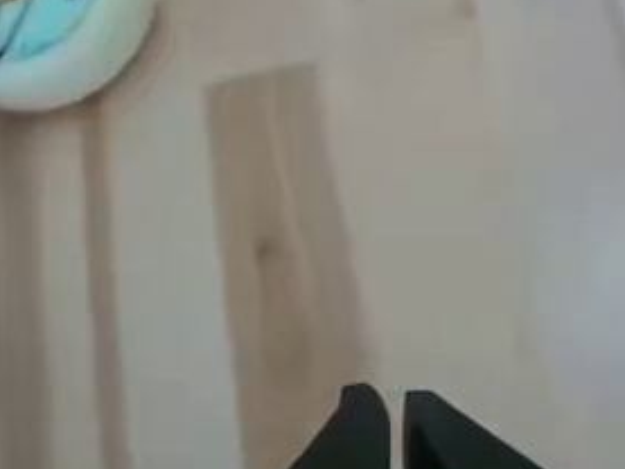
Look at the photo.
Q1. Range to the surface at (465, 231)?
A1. about 21.8 cm

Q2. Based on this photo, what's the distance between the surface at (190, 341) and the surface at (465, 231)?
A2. about 9.0 cm

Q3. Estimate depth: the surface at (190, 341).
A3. about 22.3 cm

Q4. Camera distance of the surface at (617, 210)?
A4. about 21.2 cm

